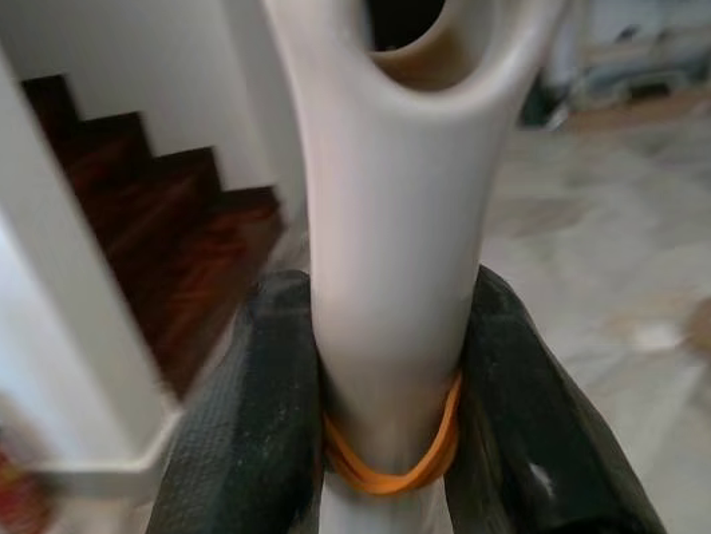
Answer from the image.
(1) Camera distance of pixel [704, 498] (centimeters)?
Solution: 88 centimetres
(2) What's the distance to pixel [465, 311] from the camera position (centimeters)?
Solution: 7 centimetres
(3) Which object has the greater depth, pixel [336, 522] or pixel [3, 467]?
Solution: Pixel [3, 467]
